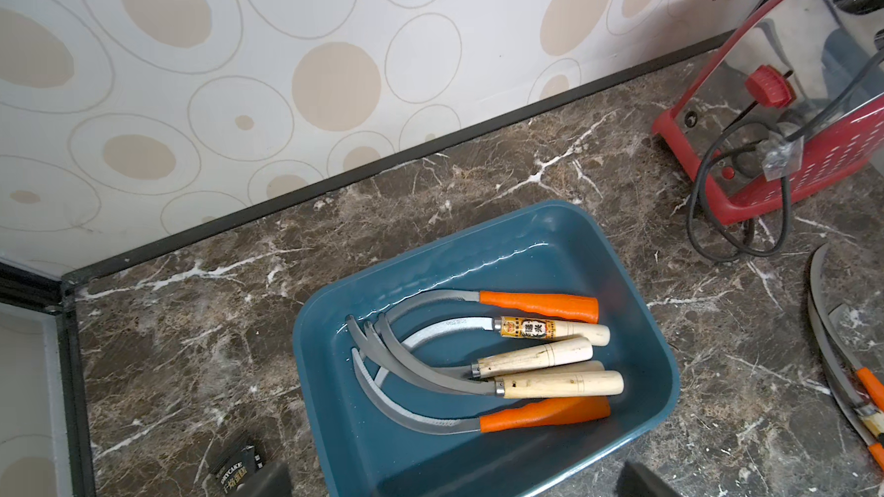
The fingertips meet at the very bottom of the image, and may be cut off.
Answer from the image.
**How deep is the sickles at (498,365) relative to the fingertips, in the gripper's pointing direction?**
About 230 mm

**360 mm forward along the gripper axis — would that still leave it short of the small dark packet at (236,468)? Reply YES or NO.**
NO

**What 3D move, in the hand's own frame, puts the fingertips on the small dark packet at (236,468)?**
Left 223 mm, down 215 mm, forward 163 mm

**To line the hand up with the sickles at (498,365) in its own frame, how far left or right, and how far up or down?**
Right 47 mm, down 145 mm

